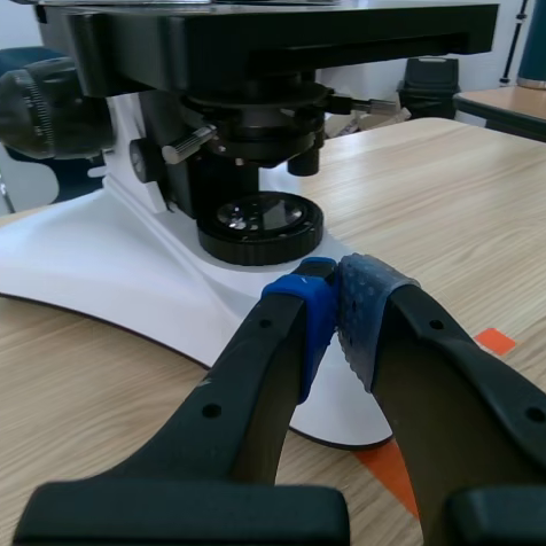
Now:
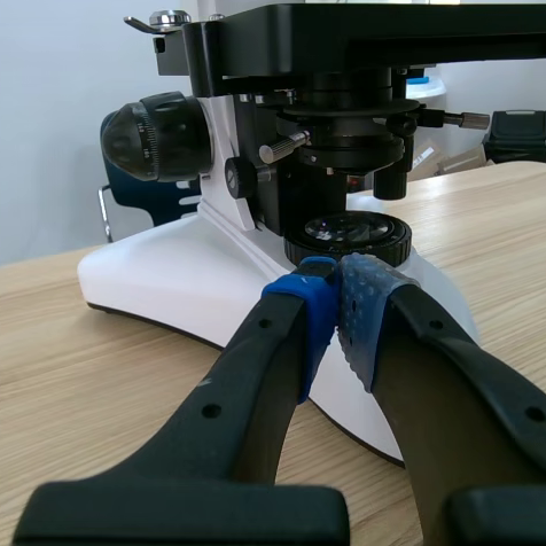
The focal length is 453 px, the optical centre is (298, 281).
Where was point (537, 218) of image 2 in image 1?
[444, 180]
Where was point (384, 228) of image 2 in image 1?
[298, 213]
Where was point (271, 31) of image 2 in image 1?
[164, 47]
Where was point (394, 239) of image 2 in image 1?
[306, 225]
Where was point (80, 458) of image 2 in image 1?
out of view
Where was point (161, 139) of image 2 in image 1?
[54, 114]
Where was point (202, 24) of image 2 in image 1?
[87, 16]
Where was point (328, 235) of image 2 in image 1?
[242, 223]
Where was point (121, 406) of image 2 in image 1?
[35, 403]
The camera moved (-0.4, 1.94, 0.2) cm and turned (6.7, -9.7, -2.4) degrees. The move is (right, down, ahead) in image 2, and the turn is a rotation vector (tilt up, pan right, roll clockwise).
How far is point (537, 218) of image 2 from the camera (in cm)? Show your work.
In image 1: (444, 180)
Lens distortion: small
With the camera's turn undone = (444, 180) rotated by (-6.7, 9.7, 2.4) degrees = (534, 237)
Shift in y = 237 - 218 = 19 px
Pixels from centre = 237 - 281 = -44 px
Depth = (focal length × move down - pixels from centre × move ahead) / shift = (453 × 1.94 - (-44) × 0.2) / 19 = (878.82 - (-8.8)) / 19 = 887.62 / 19 = 46.7 cm
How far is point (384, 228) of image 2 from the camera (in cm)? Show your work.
In image 1: (298, 213)
Lens distortion: small
With the camera's turn undone = (298, 213) rotated by (-6.7, 9.7, 2.4) degrees = (377, 268)
Shift in y = 268 - 228 = 40 px
Pixels from centre = 268 - 281 = -13 px
Depth = (focal length × move down - pixels from centre × move ahead) / shift = (453 × 1.94 - (-13) × 0.2) / 40 = (878.82 - (-2.6)) / 40 = 881.42 / 40 = 22.0 cm
